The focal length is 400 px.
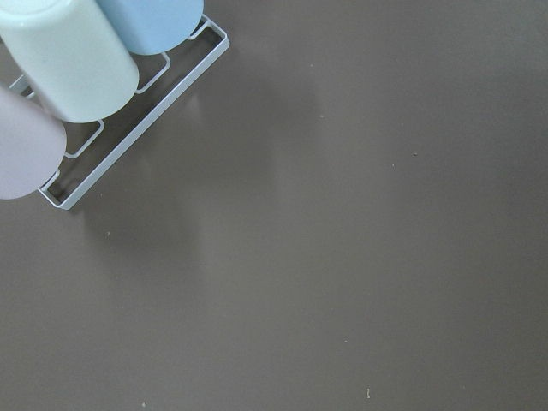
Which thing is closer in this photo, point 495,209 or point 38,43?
point 38,43

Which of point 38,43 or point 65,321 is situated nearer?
point 38,43

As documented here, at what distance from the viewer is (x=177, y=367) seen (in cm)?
35.7

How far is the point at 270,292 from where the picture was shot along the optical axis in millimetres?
364

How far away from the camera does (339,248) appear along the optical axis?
369mm

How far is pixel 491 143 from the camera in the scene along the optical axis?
0.380 m

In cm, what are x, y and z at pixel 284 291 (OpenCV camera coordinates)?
(0.9, 7.7, 36.4)

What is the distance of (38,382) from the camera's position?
357 millimetres

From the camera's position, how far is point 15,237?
1.232 ft

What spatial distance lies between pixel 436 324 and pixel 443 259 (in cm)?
6.0

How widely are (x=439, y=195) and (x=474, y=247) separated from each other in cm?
5.6

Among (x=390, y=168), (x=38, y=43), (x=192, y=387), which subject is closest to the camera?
(x=38, y=43)

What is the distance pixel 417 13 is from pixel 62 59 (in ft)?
1.086

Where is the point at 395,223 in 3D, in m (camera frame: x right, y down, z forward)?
(0.112, 0.015, 0.371)

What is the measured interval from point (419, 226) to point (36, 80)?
33.1cm

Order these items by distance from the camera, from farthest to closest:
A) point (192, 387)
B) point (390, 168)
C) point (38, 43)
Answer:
point (390, 168) → point (192, 387) → point (38, 43)

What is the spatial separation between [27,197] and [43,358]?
0.150m

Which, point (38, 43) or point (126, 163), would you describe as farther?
point (126, 163)

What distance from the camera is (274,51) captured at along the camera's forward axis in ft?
1.302

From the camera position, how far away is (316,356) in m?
0.356

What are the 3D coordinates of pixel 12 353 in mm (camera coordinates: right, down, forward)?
(-239, 132, 360)

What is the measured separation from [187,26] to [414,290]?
295 mm

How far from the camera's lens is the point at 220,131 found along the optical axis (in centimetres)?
38.7
